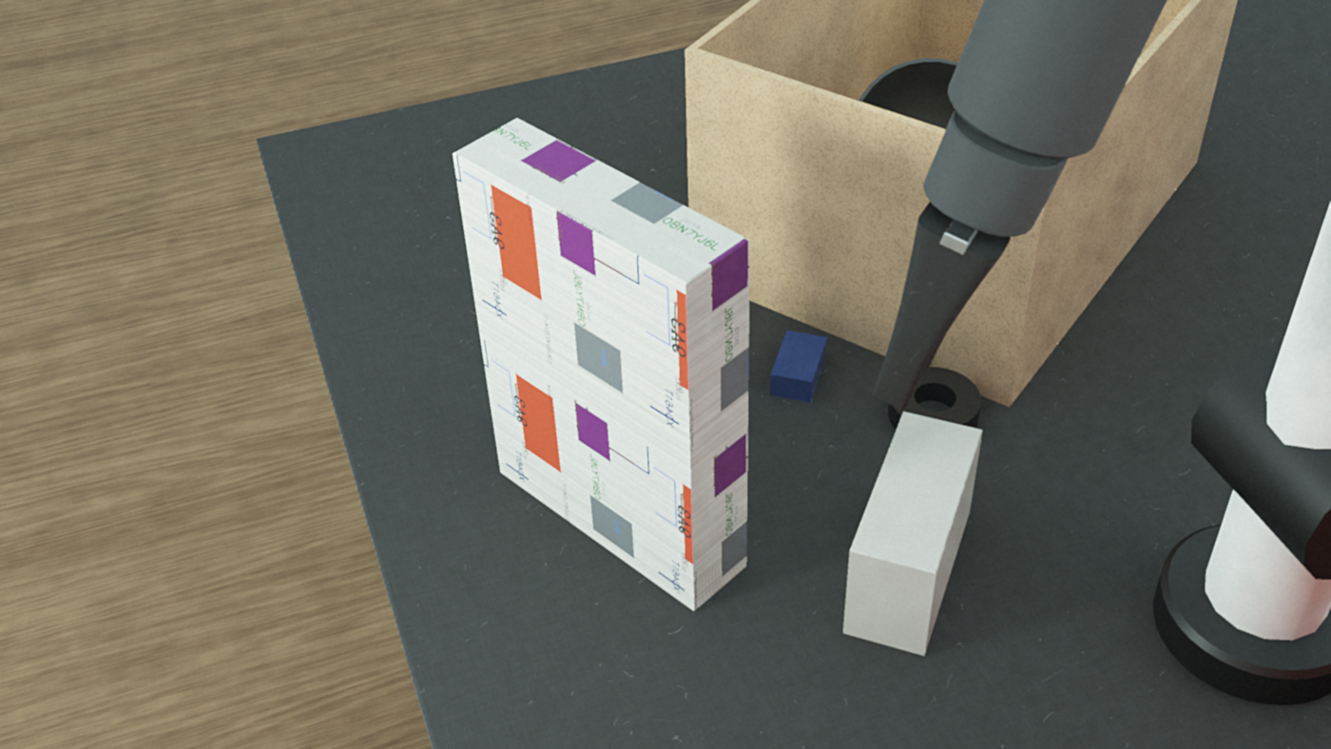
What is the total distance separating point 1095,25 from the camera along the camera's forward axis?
54.5 centimetres

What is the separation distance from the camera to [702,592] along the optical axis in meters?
1.00

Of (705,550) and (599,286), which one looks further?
(705,550)

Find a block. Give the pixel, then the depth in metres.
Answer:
(798, 366), 1.150 metres

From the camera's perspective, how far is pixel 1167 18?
130.7 cm

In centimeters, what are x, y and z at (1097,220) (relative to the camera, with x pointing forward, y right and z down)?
(115.0, 33.7, -12.1)

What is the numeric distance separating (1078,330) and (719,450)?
1.389 feet

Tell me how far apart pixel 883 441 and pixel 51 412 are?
5.366ft

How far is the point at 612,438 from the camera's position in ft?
3.14

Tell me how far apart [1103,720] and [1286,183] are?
647 millimetres

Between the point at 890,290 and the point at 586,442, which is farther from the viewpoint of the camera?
the point at 890,290

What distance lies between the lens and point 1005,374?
112.4 cm

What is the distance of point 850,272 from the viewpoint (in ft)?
3.80

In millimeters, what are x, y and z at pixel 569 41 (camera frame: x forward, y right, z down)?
(3118, -204, -706)

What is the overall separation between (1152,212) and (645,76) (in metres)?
0.53

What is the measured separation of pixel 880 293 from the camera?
3.780 ft

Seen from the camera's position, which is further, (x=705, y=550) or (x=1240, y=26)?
(x=1240, y=26)

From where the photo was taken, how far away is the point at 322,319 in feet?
4.08
